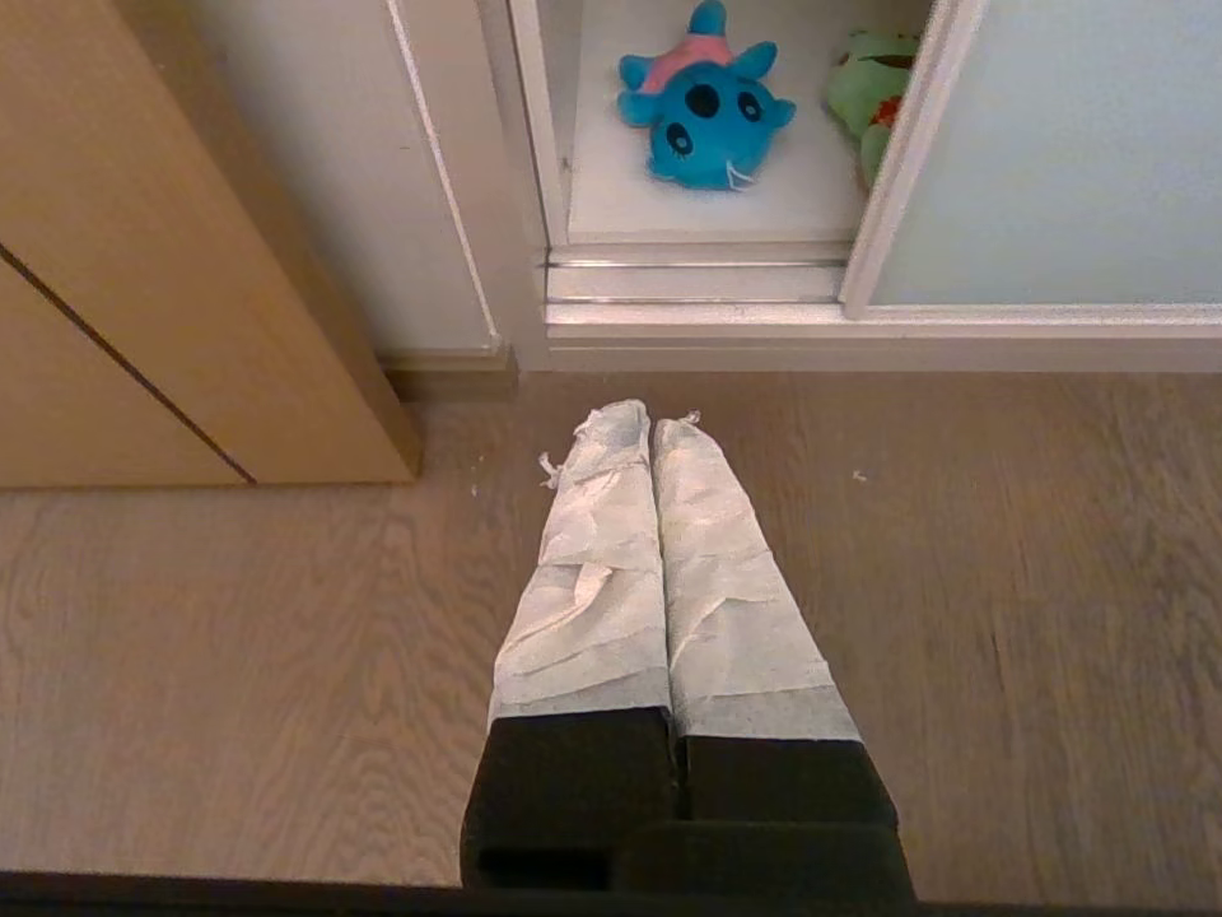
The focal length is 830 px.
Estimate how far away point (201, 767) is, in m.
0.734
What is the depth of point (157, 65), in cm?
36.7
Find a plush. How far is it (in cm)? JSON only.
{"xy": [695, 97], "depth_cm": 79.0}
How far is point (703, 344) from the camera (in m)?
0.819
